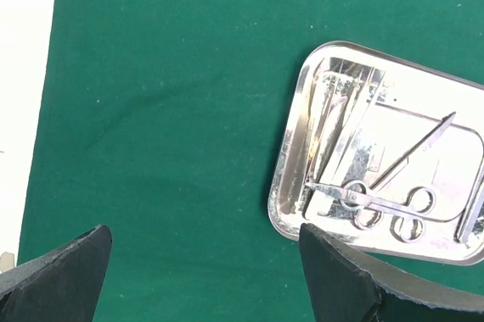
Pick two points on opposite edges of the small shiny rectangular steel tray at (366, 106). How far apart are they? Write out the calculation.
True span ≈ 17.1 cm
Edge pixels: (375, 251), (404, 61)
Span in the image = √((404 − 375)² + (251 − 61)²) = 192 px
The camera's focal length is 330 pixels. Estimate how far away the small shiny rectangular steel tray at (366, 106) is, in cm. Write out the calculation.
Distance = focal length × true span ÷ span in the image = 330 × 17.1 ÷ 192 = 29.4 cm
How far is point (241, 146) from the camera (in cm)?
26.6
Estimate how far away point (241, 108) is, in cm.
26.0
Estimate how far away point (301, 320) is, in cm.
30.7
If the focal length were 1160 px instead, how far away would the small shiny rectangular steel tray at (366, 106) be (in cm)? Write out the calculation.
Distance = focal length × true span ÷ span in the image = 1160 × 17.1 ÷ 192 = 103.3 cm
